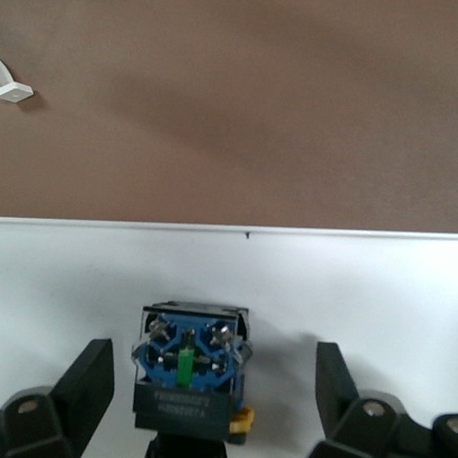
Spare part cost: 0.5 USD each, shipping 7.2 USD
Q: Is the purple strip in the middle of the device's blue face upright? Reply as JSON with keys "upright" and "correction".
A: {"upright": true, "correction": "the strip is green, not purple"}
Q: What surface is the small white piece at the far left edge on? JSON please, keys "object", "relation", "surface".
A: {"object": "small white piece", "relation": "on", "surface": "brown surface"}
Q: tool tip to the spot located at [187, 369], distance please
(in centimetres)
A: 2.2 cm
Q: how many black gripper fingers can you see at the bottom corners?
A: Two
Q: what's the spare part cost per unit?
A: 0.5 USD
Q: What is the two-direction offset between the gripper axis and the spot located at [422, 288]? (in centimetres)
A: right by 7.8 cm, up by 2.6 cm
